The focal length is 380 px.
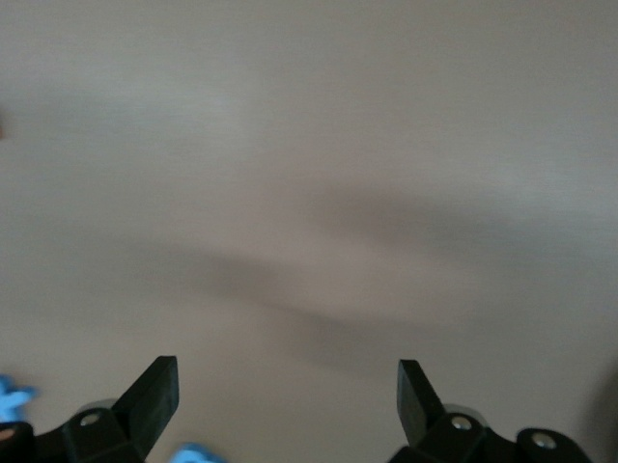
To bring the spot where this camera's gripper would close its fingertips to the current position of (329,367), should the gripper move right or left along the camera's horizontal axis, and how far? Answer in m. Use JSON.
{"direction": "right", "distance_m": 0.022}

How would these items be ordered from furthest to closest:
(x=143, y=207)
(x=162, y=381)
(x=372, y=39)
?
(x=143, y=207) → (x=372, y=39) → (x=162, y=381)

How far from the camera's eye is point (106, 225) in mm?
233

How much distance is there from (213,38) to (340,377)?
22.4 centimetres

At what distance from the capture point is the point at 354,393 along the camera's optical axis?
0.828 ft

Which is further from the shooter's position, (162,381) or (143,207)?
(143,207)

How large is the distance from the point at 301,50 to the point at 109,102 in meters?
0.117

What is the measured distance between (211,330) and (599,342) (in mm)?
253

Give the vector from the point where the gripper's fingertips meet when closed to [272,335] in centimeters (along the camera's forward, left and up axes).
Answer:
(8.1, 1.5, -0.3)

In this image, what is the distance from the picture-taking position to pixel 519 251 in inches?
9.11

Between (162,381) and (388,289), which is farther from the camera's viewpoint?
(388,289)

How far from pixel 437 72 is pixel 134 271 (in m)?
0.220

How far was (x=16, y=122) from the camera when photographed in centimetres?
22.2

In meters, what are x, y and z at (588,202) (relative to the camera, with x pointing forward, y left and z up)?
(0.225, -0.168, 0.020)

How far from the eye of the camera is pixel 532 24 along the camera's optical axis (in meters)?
0.207

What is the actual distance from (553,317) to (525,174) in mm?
96

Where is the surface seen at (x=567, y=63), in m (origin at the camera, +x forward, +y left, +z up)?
(0.210, -0.145, 0.098)

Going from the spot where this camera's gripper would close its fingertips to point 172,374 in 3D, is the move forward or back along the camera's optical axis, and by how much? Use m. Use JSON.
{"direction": "back", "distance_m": 0.020}

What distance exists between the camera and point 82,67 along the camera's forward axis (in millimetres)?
215

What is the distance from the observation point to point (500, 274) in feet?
0.769

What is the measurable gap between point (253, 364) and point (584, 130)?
0.818 ft

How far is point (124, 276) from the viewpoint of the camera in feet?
0.786

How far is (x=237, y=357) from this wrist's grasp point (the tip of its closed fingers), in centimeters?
9.5

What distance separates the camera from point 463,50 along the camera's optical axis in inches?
8.26

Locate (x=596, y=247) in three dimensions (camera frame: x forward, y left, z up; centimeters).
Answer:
(23.0, -17.6, -0.7)

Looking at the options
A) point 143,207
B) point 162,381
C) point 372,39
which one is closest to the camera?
point 162,381

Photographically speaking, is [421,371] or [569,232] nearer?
[421,371]
